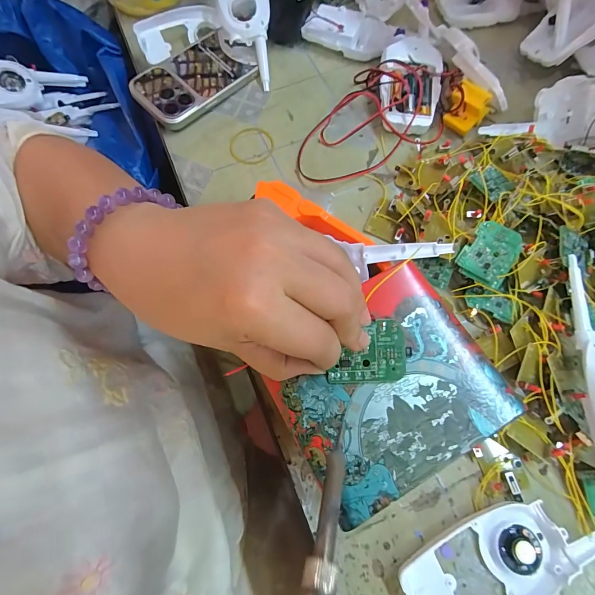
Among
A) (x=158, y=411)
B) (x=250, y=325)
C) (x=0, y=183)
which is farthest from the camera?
(x=158, y=411)

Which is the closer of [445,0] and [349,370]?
[349,370]

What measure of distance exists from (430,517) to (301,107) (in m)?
0.41

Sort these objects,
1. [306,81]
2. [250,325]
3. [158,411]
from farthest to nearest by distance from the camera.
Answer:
1. [306,81]
2. [158,411]
3. [250,325]

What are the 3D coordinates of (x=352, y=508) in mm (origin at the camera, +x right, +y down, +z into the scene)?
(27, 104, 164)

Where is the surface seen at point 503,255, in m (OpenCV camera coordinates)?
(0.166, -0.034, 0.269)

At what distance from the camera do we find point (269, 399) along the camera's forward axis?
270mm

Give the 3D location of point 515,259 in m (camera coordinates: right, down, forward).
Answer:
(0.175, -0.030, 0.269)

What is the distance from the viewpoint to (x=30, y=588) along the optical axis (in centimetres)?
14.9

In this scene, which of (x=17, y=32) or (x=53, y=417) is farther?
(x=17, y=32)

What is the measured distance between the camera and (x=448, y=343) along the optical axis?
192 millimetres

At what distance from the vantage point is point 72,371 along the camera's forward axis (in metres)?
0.21

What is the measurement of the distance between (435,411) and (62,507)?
200 mm

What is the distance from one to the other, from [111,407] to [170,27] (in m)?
0.44

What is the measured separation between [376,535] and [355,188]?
300 mm

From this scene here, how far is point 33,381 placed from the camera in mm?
188

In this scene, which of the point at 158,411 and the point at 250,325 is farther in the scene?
the point at 158,411

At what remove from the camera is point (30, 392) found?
0.602 feet

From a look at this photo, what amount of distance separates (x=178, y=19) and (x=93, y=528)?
0.51 metres

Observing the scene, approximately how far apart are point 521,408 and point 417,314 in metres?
0.07

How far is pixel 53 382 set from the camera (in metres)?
0.20

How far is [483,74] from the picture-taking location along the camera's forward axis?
326 mm

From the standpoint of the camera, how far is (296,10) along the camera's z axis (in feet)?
1.37
